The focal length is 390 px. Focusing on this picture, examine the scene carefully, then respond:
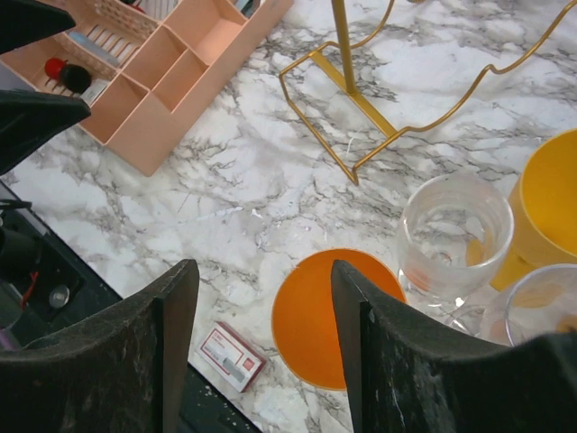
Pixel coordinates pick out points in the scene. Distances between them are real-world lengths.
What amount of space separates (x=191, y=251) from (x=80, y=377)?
0.41 metres

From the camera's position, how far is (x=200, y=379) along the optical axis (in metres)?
0.41

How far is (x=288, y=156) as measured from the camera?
0.47 meters

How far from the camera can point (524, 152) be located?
39.9cm

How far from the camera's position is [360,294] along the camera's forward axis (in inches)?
4.19

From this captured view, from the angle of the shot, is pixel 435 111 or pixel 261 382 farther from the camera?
pixel 435 111

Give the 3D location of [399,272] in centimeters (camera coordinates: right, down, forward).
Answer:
(11.0, 5.6, 39.1)

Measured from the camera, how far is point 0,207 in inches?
21.97

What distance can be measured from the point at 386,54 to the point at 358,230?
0.751 feet

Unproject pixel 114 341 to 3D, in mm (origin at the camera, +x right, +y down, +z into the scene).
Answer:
(-34, 25, 76)

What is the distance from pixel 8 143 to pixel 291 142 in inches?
11.76

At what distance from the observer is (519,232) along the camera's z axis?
238mm

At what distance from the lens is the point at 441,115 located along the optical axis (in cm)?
43.8

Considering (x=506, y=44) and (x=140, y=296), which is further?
(x=506, y=44)

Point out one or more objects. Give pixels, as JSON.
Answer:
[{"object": "orange wine glass", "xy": [310, 316]}]

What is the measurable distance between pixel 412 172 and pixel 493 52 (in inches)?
6.77

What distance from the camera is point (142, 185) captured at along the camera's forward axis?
518mm
